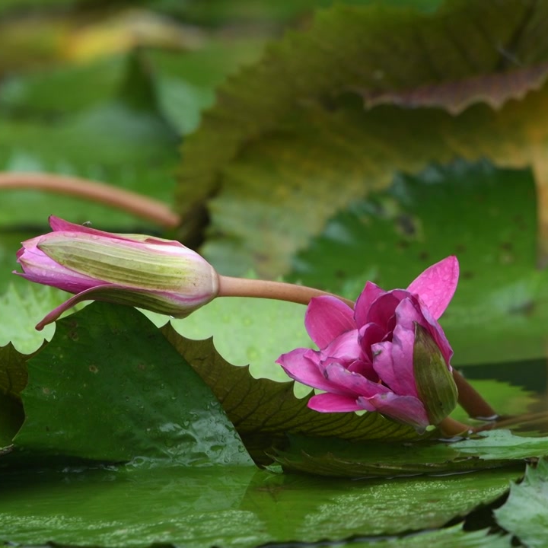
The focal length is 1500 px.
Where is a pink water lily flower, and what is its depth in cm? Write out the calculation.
Pixel: (118, 270)
Opposite edges: (17, 255), (217, 286)
Span in pixels = √((217 - 17)² + (286 - 255)²) = 202 px
Real span ≈ 6.8 cm
Depth = focal length × real span / span in pixels = 1500 × 6.8 / 202 = 50.5 cm
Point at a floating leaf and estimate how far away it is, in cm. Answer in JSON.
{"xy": [515, 448], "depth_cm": 53.3}
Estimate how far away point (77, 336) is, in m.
0.513
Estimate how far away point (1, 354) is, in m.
0.528
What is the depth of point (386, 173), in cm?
84.7
